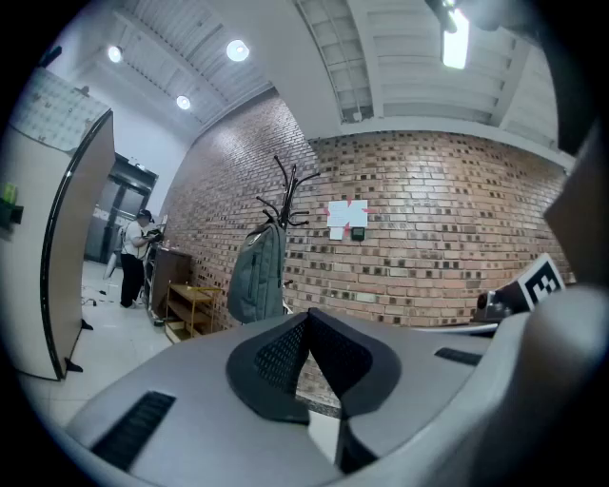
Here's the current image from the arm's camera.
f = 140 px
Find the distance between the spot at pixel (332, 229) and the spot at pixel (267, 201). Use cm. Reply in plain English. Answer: distance from the spot at pixel (332, 229) to the spot at pixel (267, 201) is roughly 72.4 centimetres
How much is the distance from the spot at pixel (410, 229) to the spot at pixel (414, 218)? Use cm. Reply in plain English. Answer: Measured in 3D, the distance from the spot at pixel (410, 229) to the spot at pixel (414, 218) is 8.6 centimetres.
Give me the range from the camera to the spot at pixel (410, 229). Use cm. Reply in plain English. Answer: The camera's distance to the spot at pixel (410, 229) comes out to 79.3 centimetres.
